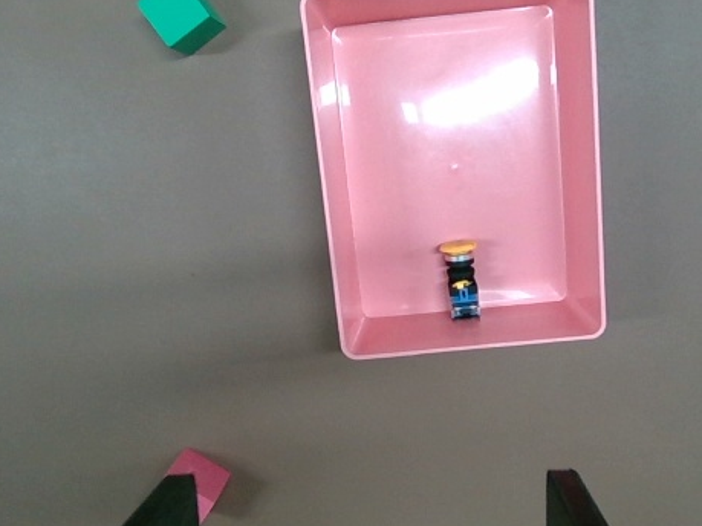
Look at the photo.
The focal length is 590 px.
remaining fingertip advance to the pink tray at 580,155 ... 393 millimeters
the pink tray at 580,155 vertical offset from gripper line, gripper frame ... Up 115 millimeters
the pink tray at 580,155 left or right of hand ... Right
